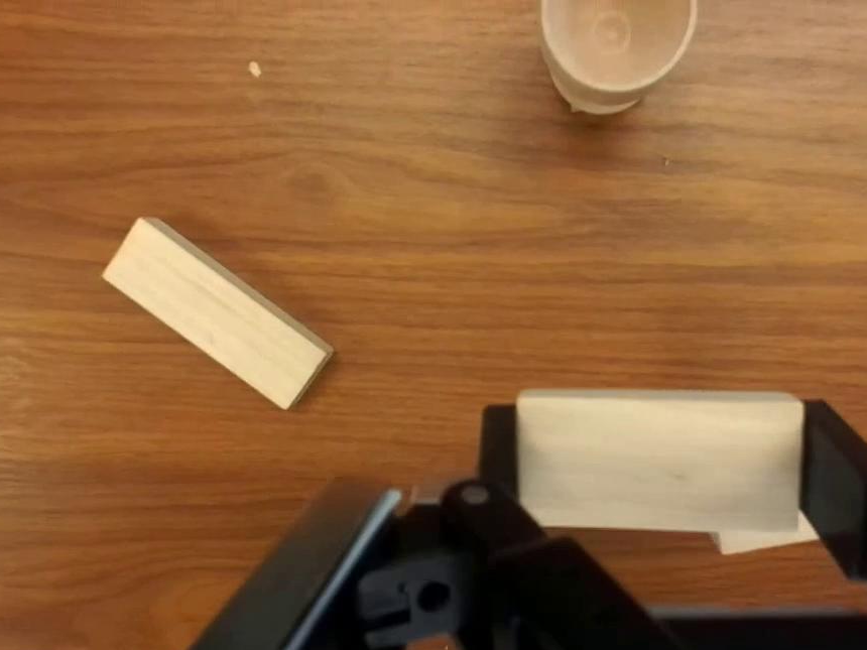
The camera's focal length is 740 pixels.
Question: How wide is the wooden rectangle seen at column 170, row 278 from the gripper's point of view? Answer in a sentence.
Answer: The real width of the wooden rectangle seen at column 170, row 278 is roughly 3 cm.

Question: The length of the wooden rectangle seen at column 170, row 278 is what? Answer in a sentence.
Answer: The longest side of the wooden rectangle seen at column 170, row 278 is approximately 9 cm.

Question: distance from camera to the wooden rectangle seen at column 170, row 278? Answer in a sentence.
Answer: In camera coordinates, the wooden rectangle seen at column 170, row 278 has a depth of 30 cm.

